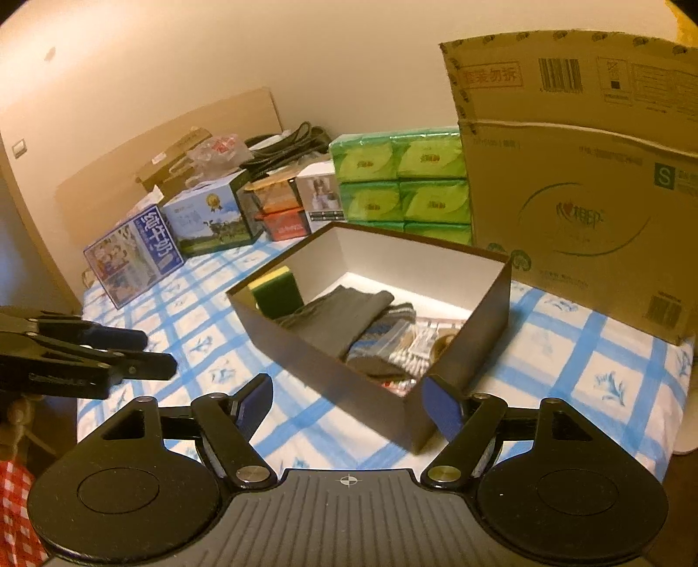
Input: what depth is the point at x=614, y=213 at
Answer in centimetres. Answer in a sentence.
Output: The estimated depth of the point at x=614, y=213 from the camera is 30.0 cm.
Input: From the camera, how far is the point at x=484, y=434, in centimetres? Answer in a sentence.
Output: The range from the camera to the point at x=484, y=434 is 7.1 cm.
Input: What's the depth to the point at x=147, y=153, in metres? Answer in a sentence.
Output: The point at x=147, y=153 has a depth from the camera of 1.313 m.
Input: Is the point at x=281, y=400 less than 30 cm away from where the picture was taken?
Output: nope
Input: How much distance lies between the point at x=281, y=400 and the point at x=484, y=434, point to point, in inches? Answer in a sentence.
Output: The distance of the point at x=281, y=400 from the point at x=484, y=434 is about 15.9 in.
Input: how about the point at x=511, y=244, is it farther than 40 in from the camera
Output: nope
